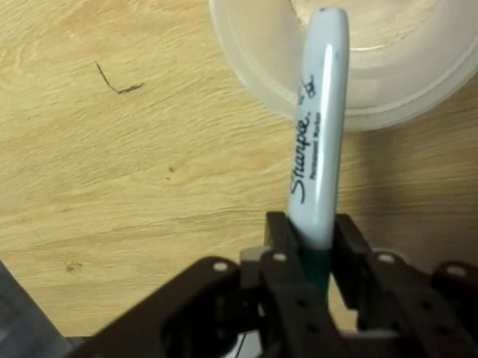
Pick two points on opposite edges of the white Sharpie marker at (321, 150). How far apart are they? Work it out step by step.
Actual span ≈ 1.6 cm
Opposite edges: (295, 148), (340, 152)
Span in pixels = √((340 - 295)² + (152 - 148)²) = 45 px
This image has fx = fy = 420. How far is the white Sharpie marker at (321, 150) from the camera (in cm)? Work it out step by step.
Depth = focal length · actual span / span in pixels = 420 · 1.6 / 45 = 14.9 cm
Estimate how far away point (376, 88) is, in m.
0.206
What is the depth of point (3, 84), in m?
0.358
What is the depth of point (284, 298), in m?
0.099
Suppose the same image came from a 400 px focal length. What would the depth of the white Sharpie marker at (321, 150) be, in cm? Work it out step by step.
Depth = focal length · actual span / span in pixels = 400 · 1.6 / 45 = 14.2 cm
